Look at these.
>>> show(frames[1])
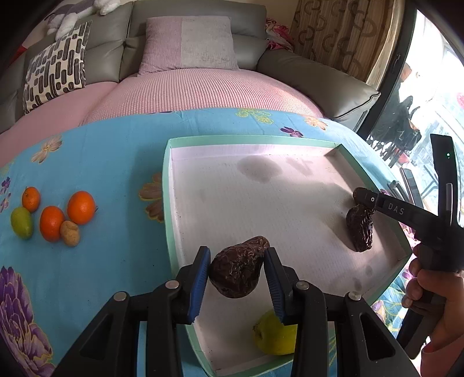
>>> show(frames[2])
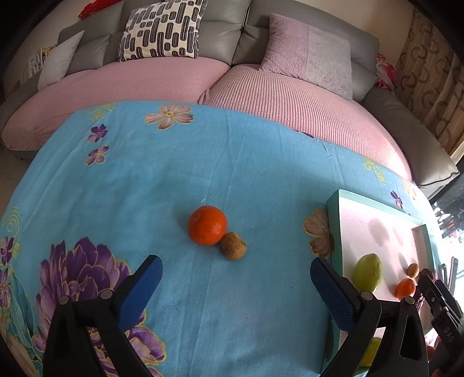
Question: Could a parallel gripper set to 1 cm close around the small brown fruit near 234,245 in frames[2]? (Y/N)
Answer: N

